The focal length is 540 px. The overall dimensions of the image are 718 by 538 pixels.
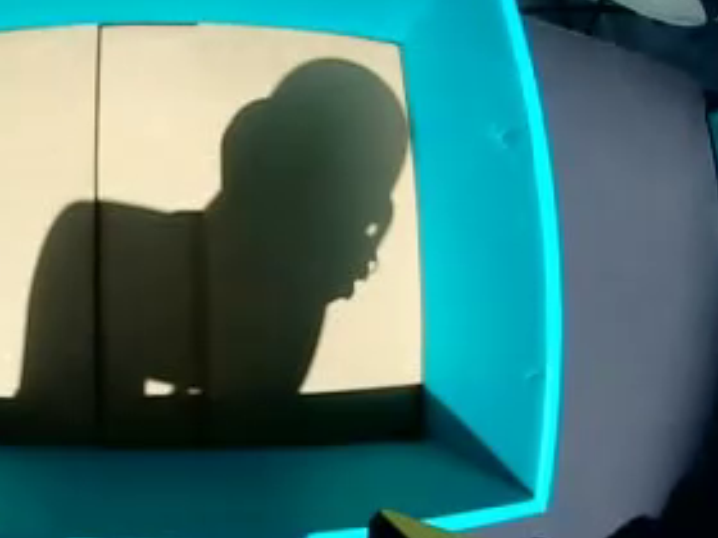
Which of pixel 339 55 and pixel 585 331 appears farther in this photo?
pixel 585 331

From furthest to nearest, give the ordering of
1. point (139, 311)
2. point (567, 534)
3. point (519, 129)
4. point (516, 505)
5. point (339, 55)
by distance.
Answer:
point (567, 534)
point (339, 55)
point (139, 311)
point (519, 129)
point (516, 505)

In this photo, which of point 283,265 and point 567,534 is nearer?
point 283,265

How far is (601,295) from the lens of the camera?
0.433 m

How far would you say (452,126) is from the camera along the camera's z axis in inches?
12.66

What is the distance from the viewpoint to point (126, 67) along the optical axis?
1.031 feet

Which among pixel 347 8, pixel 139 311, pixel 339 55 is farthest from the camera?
pixel 339 55

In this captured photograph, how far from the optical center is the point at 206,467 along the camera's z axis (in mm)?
278

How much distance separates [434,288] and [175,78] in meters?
0.215

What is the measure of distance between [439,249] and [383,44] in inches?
6.14

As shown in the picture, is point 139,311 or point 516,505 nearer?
point 516,505

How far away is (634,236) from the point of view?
0.454 meters

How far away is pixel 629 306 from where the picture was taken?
446 millimetres

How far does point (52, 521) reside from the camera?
0.181 m

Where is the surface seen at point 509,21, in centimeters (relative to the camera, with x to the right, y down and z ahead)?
(8.5, -12.3, 25.1)

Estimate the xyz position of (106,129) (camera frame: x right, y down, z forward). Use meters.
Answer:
(-0.153, -0.091, 0.307)

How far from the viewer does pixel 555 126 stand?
0.430 meters

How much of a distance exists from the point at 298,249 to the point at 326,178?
0.169ft

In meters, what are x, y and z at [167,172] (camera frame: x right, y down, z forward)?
(-0.116, -0.061, 0.318)

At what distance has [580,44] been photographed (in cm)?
45.7

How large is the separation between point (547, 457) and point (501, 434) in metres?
0.036

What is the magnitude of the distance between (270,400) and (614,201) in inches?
13.50

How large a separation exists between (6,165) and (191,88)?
0.425ft
